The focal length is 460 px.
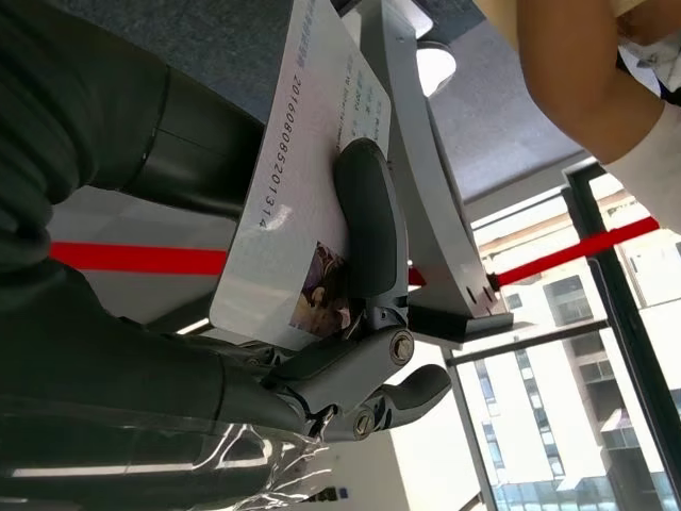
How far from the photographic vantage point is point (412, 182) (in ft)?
4.132

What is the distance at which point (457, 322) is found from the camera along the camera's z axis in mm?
1169

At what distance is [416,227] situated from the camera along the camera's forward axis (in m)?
1.266

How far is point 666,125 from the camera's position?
0.530 meters

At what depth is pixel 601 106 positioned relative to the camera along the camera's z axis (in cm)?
50.5

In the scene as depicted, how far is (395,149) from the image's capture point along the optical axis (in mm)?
1284

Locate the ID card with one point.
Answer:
(308, 180)

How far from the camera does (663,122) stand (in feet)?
1.735
